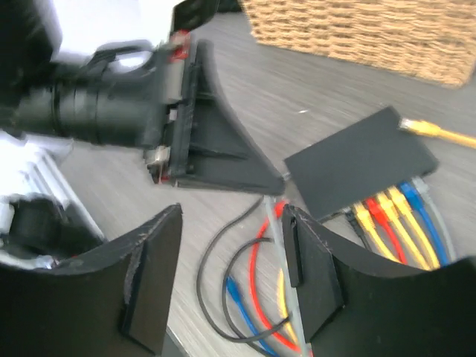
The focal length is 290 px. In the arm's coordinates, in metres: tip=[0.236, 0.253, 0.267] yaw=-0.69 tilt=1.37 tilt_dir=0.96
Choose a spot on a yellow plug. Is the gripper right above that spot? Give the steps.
Yellow plug: at (387, 204)
Spot straight below the gripper: (317, 281)
Gap right in the image ≈ 0.095 m
Gap up in the image ≈ 0.078 m
Image right, in the arm's axes = (cos(yaw), sin(yaw)) = (cos(-0.69), sin(-0.69)) = (0.771, -0.637)
Image up, in the arm's axes = (-sin(yaw), cos(yaw)) = (0.637, 0.771)
Move = gap right × image right + gap up × image up = 0.095 × (0.771, -0.637) + 0.078 × (0.637, 0.771) = (0.123, 0.000) m
New position = tip + move = (0.236, 0.253) + (0.123, 0.000) = (0.359, 0.253) m
Distance to move = √(0.123² + 0.000²) = 0.123 m
Lined up (within 0.02 m)? 0.123 ≥ 0.02, so no
